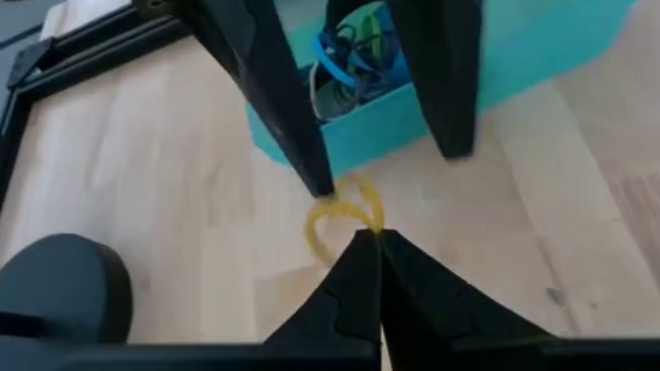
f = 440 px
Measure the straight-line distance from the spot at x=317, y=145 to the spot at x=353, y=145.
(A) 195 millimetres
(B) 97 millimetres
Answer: (A)
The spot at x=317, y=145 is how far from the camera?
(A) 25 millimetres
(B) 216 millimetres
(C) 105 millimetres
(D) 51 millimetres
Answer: (C)
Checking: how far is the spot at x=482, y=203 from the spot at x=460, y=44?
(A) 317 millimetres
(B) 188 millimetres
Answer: (B)
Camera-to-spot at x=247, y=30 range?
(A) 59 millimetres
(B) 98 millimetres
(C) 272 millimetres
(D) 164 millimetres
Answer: (B)
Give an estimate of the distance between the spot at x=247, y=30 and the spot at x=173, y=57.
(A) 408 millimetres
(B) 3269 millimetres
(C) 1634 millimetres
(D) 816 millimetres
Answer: (A)
